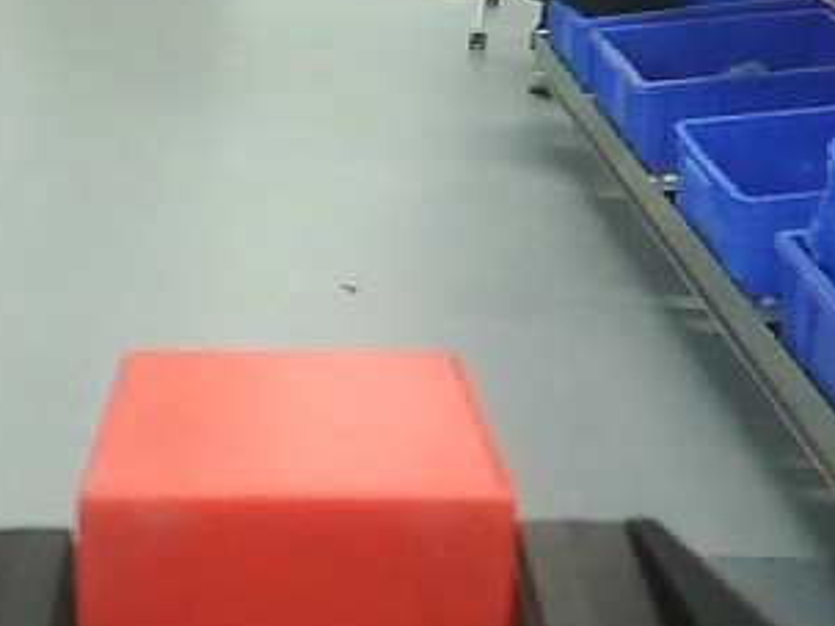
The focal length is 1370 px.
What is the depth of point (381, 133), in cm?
304.3
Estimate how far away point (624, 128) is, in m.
2.441
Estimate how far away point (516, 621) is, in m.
0.109
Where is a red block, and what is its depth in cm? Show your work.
Position in the image: (299, 552)
Endpoints: (78, 609), (511, 609)
Size in pixels = 511 - 78 = 433 px
Physical size ≈ 3.4 cm
Distance = focal length × physical size / size in pixels = 1370 × 3.4 / 433 = 10.8 cm
